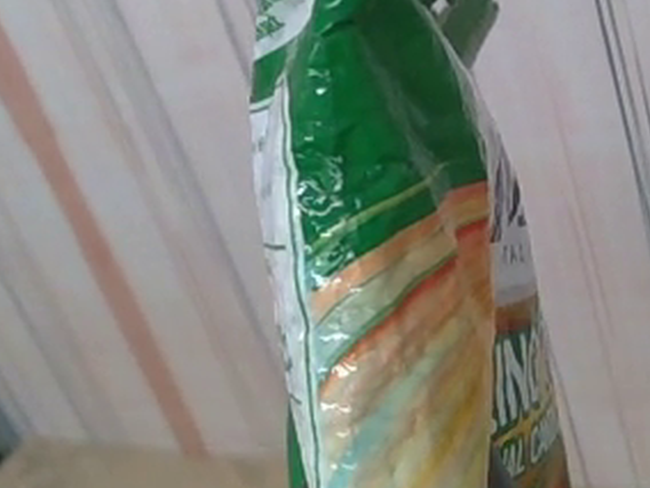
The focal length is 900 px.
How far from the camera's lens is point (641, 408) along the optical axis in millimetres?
622

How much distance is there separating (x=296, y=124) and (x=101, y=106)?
661 millimetres

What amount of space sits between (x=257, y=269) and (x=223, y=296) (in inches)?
2.10

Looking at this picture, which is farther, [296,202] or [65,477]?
[65,477]

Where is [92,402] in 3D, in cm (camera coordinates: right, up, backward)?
(-23.2, -15.7, -94.4)

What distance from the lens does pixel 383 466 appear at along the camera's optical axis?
0.07 m

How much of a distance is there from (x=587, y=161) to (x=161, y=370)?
1.564ft

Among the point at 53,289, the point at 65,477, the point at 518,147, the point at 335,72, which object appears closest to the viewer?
the point at 335,72

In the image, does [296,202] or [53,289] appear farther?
[53,289]

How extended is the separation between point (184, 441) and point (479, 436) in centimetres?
86.1

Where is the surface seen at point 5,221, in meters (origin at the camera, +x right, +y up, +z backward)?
(-0.289, 0.022, -0.845)

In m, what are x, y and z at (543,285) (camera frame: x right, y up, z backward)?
(0.148, -0.027, -0.604)

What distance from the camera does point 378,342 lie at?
0.07 m

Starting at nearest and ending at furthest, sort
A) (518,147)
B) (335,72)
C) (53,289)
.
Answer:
1. (335,72)
2. (518,147)
3. (53,289)

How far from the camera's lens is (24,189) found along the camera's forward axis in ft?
2.64

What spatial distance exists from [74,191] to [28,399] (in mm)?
322

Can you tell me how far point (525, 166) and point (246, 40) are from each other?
8.07 inches

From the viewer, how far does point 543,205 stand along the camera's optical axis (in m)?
0.57

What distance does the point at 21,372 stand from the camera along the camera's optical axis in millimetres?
976

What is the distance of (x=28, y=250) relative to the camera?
85.3cm

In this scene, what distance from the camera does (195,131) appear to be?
674 millimetres

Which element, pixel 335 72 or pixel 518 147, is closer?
pixel 335 72

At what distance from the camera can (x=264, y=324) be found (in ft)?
2.48
